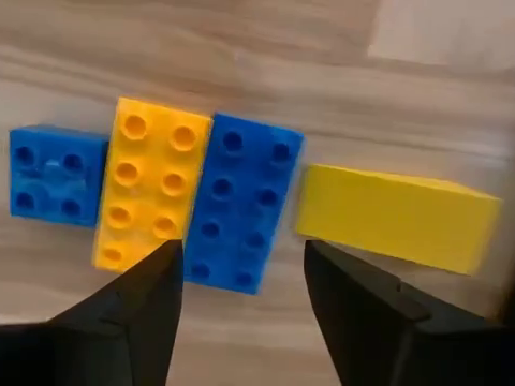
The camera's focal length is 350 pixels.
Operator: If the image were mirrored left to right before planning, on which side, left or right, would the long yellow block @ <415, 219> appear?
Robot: left
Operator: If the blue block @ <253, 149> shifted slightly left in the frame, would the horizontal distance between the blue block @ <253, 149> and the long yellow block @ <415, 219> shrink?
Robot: no
